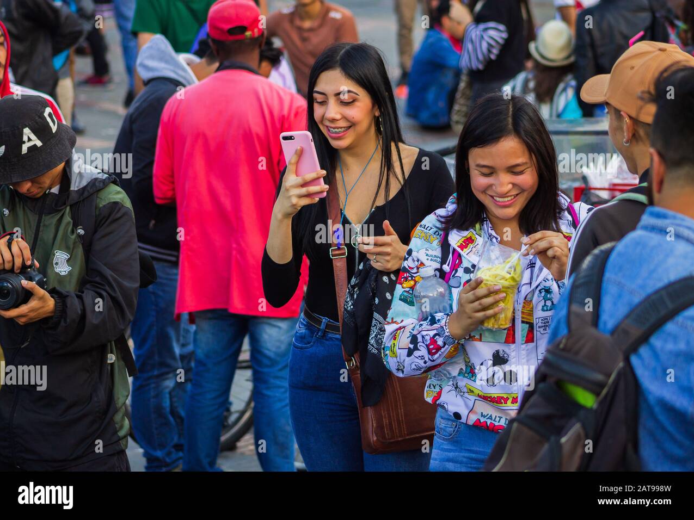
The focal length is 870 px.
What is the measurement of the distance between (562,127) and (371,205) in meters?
2.34

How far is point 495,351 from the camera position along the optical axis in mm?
2583

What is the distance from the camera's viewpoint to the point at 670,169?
5.86ft

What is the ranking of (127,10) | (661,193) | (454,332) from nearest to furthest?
(661,193) → (454,332) → (127,10)

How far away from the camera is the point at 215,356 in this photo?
4256mm

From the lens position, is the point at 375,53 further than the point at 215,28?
No

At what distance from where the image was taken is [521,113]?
2652mm

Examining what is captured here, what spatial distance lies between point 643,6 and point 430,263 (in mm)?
4806

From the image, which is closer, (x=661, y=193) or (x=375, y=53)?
(x=661, y=193)

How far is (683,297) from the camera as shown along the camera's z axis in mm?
1607

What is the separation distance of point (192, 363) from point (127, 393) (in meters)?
1.83

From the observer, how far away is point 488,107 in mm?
2675

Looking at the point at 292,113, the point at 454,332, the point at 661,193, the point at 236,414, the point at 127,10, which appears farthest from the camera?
the point at 127,10

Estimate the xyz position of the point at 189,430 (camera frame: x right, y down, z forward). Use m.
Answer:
(-0.78, 0.84, 4.31)

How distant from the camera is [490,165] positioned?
8.64 feet

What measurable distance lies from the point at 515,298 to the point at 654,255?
2.93ft

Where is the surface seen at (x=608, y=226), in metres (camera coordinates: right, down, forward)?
(0.67, -0.09, 2.24)

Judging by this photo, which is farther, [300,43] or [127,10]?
[127,10]

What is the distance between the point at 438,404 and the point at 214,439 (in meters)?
1.93

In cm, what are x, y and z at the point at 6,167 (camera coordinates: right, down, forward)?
(-115, -31, 294)

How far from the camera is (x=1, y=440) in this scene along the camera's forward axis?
2969 mm

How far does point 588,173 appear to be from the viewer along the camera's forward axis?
4292 mm

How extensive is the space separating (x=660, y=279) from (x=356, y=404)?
68.9 inches
